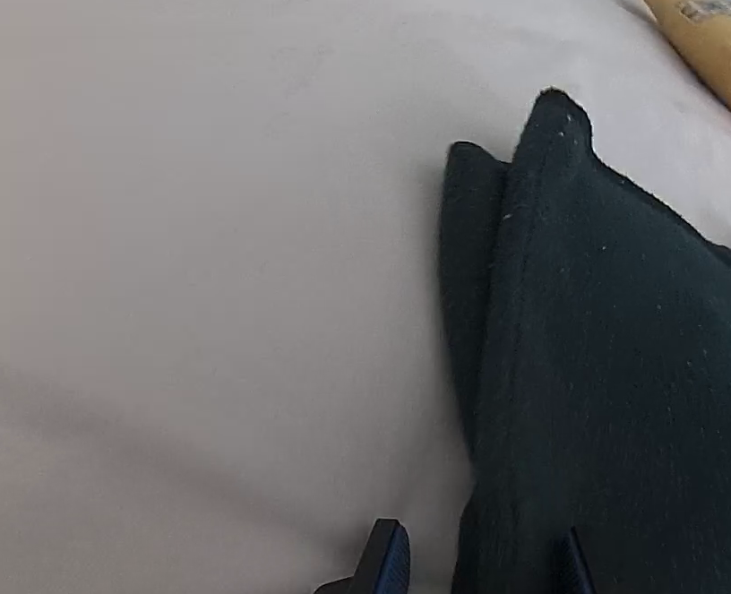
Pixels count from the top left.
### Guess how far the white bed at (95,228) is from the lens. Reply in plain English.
From the lens, the white bed at (95,228) is about 5.3 inches away.

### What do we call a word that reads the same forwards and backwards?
A word that reads the same in both directions is called a palindrome.

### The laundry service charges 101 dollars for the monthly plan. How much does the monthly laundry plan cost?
101 dollars

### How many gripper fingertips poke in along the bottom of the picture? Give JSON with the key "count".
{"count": 2}

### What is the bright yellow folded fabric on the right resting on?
The folded fabric is actually very dark, not bright yellow, and it rests on a pale sheet-like surface.

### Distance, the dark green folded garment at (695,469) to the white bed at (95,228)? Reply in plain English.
Between the dark green folded garment at (695,469) and the white bed at (95,228), the distance is 7.4 inches.

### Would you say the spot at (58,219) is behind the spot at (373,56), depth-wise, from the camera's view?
No.

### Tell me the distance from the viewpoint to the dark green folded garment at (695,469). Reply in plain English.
From the look of it, the dark green folded garment at (695,469) is 5.6 inches from the camera.

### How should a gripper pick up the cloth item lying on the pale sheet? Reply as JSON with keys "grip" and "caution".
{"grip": "pinch a raised folded edge and lift slowly", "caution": "avoid catching the sheet underneath"}

